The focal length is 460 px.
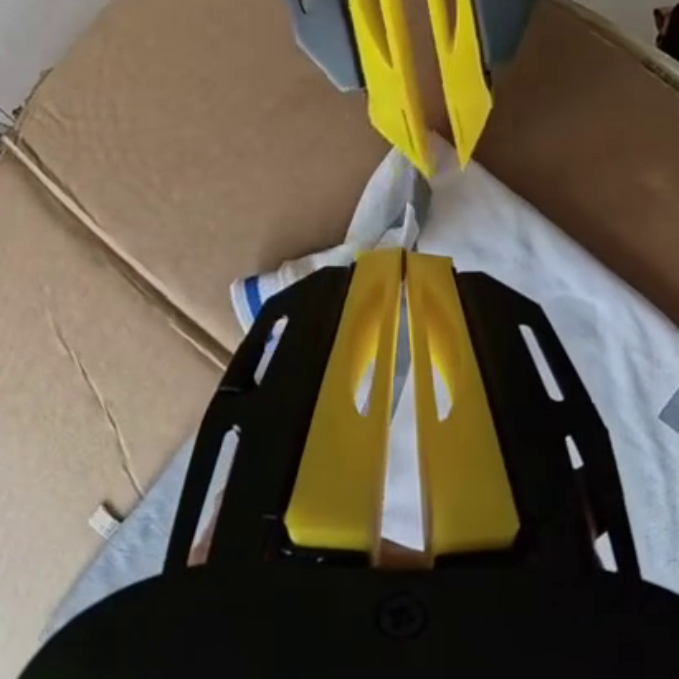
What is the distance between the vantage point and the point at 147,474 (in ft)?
0.908

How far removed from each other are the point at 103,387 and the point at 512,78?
0.313 meters

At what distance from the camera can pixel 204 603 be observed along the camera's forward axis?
55 millimetres

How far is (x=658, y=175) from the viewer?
0.219 metres

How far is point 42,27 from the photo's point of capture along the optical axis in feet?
3.387

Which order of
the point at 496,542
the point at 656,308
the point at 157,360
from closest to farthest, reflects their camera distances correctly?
the point at 496,542
the point at 656,308
the point at 157,360

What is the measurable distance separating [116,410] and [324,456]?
24.5 cm

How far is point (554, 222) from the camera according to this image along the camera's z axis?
230 mm

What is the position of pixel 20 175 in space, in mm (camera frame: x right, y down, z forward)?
(-232, -105, 277)

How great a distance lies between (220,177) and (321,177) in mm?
61

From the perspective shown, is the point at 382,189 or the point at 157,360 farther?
the point at 157,360

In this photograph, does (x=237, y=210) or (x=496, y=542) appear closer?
(x=496, y=542)

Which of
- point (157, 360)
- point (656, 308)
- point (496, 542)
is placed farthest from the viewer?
point (157, 360)

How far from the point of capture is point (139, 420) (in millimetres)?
276

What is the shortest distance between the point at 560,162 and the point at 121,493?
1.104ft

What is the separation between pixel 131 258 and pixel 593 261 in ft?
0.882

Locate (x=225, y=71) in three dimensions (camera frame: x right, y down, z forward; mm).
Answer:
(-75, -162, 252)

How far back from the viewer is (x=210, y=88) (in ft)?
0.834

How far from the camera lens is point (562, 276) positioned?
0.740ft

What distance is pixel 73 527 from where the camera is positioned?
293 mm

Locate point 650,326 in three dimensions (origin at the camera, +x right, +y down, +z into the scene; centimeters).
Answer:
(17.0, -0.2, 22.0)

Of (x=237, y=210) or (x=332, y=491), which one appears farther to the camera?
(x=237, y=210)

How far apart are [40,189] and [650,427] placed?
0.416 m
